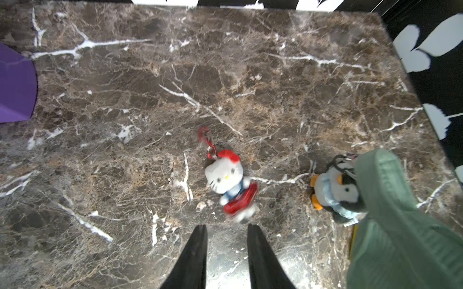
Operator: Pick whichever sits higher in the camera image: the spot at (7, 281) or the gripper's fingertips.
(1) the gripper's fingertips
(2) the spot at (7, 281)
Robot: (1) the gripper's fingertips
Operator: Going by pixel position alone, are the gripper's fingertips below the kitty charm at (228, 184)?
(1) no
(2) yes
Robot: (2) yes
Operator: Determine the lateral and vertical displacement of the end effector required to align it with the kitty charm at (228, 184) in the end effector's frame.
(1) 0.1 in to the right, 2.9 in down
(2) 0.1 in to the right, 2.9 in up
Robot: (1) 0.1 in to the right, 2.9 in down
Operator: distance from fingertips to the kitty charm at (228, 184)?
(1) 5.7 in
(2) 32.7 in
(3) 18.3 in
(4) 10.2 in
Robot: (1) 5.7 in
